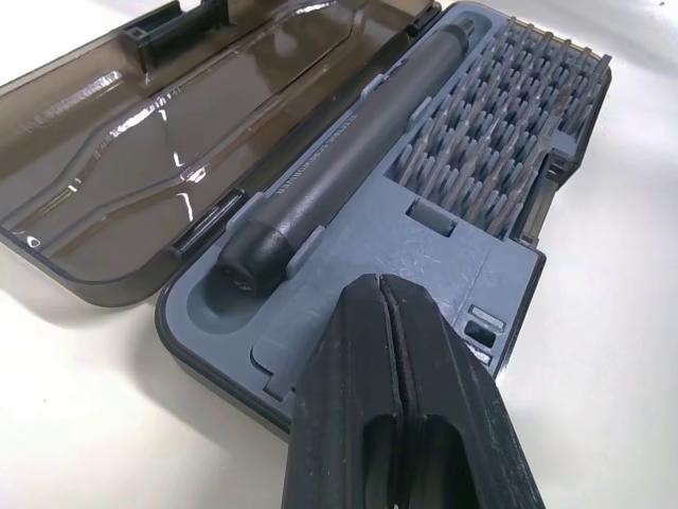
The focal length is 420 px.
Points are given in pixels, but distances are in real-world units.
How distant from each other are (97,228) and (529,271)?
0.120m

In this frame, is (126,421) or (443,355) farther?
(126,421)

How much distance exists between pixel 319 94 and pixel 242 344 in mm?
112

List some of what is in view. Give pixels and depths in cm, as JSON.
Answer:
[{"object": "dark driver handle", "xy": [339, 159], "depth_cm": 11.7}]

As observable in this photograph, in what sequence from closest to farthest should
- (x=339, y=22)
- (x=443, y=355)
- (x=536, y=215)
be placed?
(x=443, y=355) < (x=536, y=215) < (x=339, y=22)

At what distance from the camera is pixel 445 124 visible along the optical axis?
13.9 cm

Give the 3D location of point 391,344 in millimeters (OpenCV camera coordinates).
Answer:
(9, 14, 68)

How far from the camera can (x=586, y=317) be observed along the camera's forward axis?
0.131 m

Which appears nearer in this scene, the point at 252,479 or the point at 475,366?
the point at 475,366

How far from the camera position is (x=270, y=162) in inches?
4.96

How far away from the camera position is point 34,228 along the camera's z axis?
11.4cm

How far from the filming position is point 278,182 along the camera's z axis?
11.6 centimetres

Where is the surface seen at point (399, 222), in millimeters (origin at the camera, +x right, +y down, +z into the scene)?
(17, -9, 116)

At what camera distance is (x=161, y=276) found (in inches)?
4.32

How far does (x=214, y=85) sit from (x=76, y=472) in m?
0.132

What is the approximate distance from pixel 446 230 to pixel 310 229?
40 mm

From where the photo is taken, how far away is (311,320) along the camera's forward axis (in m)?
0.097

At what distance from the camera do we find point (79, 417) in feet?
0.317
